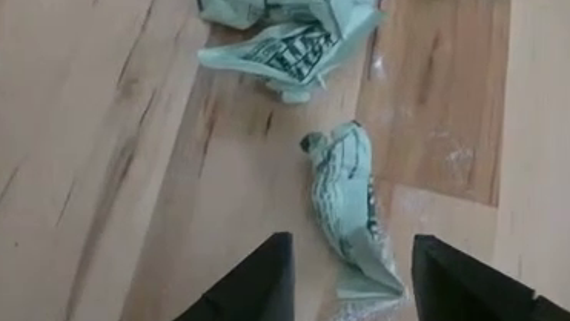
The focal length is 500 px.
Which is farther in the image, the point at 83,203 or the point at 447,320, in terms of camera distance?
the point at 83,203

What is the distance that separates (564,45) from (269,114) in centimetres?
9.8

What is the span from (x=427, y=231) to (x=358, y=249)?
2.0 cm

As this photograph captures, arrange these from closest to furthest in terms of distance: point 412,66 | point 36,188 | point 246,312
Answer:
point 246,312
point 36,188
point 412,66

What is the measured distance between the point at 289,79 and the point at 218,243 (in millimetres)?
45

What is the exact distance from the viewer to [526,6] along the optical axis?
157 millimetres

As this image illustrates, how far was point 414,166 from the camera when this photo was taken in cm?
13.3

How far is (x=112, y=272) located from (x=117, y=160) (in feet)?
0.088

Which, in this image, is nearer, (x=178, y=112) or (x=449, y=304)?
(x=449, y=304)

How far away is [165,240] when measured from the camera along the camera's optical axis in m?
0.118

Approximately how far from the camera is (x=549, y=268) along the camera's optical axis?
12.8 centimetres

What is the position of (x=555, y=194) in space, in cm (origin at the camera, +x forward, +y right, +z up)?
(13.6, 7.6, -0.9)

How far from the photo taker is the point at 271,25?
131 millimetres

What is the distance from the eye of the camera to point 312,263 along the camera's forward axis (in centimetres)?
12.0

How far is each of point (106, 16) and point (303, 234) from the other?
7.8 cm

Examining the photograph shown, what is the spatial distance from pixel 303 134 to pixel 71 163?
0.187 ft

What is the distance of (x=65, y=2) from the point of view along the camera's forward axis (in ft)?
0.444

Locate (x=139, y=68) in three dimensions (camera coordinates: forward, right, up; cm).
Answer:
(13.2, -3.8, 2.4)

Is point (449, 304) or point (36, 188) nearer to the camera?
point (449, 304)

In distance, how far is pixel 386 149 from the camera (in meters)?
0.133

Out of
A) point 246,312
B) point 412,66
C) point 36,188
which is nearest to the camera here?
point 246,312

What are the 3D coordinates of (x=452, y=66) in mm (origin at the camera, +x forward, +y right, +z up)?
(145, 49, 28)

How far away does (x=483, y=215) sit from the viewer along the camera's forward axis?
0.428 ft
